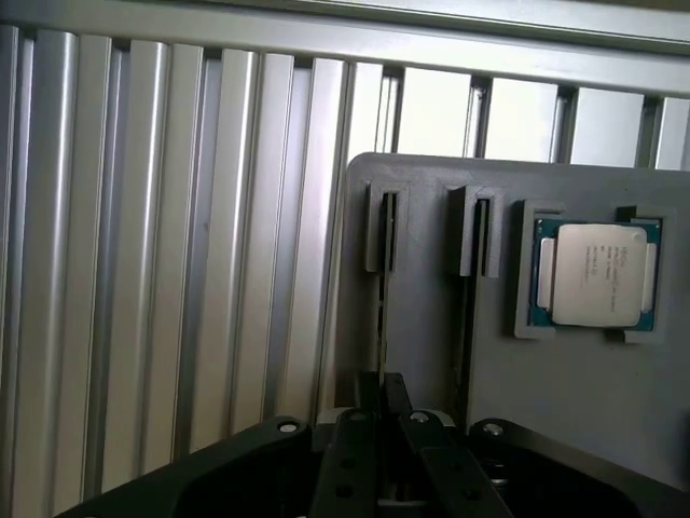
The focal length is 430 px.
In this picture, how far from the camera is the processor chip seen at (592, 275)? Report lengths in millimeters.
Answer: around 173 mm
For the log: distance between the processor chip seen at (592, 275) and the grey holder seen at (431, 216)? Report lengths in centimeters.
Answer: around 7.0 cm
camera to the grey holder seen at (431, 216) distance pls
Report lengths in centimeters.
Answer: around 18.4 cm
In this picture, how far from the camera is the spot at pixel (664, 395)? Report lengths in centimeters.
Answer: around 19.0 cm
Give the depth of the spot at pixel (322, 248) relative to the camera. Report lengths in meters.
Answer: around 0.191 m
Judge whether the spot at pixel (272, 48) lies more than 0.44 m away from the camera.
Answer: no
